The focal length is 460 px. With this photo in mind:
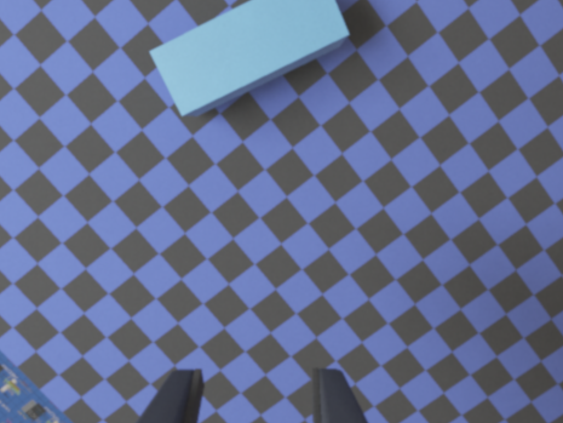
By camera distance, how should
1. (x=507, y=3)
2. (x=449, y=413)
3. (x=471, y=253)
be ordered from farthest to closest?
(x=449, y=413) > (x=471, y=253) > (x=507, y=3)

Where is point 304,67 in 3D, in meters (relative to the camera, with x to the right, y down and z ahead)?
(0.012, -0.076, 0.239)

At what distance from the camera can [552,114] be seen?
0.243m

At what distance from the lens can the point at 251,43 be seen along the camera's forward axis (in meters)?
0.201

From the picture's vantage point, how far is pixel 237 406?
279 millimetres

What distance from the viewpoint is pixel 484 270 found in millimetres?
261

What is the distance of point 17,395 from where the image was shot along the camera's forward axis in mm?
1209

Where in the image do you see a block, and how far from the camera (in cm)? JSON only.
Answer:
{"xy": [251, 44], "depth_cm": 20.1}

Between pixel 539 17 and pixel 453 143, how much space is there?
0.076m

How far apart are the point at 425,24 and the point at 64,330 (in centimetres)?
26.2

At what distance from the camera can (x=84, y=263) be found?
26.1 cm

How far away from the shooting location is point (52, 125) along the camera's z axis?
245 mm

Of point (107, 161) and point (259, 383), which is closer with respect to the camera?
point (107, 161)

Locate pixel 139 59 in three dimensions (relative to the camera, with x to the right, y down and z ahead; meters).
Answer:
(-0.074, -0.079, 0.238)

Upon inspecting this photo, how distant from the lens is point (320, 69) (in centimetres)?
23.9

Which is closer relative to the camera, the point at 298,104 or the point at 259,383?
the point at 298,104

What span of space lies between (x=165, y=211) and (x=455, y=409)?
210 millimetres

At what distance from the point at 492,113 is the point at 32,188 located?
25.3 centimetres
